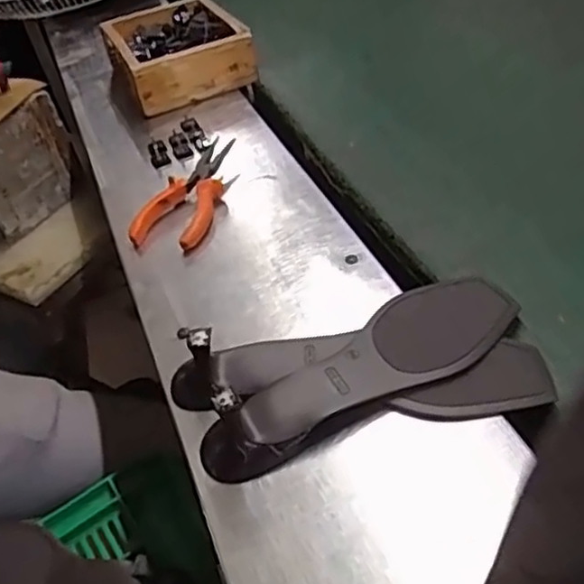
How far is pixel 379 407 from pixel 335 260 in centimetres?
16.1

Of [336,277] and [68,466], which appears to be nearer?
[336,277]

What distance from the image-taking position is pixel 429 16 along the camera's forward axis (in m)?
1.009

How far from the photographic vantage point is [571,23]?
0.847 m

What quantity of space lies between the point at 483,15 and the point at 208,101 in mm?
401

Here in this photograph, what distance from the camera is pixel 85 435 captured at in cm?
78.7

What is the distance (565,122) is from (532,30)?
198 millimetres

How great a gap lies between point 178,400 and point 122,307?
1368 millimetres

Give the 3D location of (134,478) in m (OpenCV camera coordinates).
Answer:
(-0.166, 0.196, 0.729)

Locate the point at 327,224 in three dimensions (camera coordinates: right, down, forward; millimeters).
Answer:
(31, -60, 617)

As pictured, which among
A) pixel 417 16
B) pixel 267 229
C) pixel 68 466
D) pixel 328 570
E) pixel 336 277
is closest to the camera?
pixel 328 570

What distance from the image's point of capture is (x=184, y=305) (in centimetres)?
56.9

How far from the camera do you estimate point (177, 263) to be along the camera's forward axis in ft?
2.032

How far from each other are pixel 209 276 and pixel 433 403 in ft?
0.763

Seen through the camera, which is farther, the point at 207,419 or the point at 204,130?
the point at 204,130

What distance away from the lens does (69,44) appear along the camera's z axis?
105.8cm

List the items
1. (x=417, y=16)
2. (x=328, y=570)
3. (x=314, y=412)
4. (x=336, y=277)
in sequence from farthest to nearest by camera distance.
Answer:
1. (x=417, y=16)
2. (x=336, y=277)
3. (x=314, y=412)
4. (x=328, y=570)

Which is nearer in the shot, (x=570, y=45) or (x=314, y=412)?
(x=314, y=412)

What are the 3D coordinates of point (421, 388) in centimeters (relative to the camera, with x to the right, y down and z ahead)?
(8.6, 6.4, 46.2)

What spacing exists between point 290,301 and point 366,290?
62 millimetres

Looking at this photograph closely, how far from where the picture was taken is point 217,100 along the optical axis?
839 millimetres

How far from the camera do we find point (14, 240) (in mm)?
894

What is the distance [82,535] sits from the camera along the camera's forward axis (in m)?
0.688
